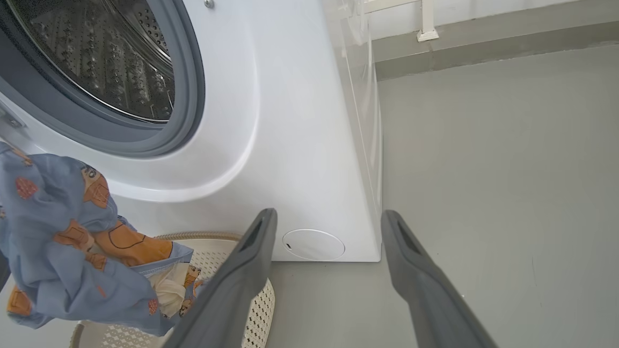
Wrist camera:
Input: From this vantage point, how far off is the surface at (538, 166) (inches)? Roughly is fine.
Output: 20
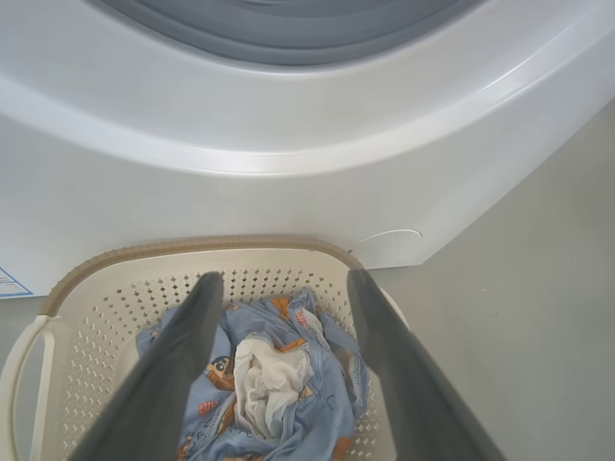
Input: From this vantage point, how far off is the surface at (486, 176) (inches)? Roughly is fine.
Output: 12
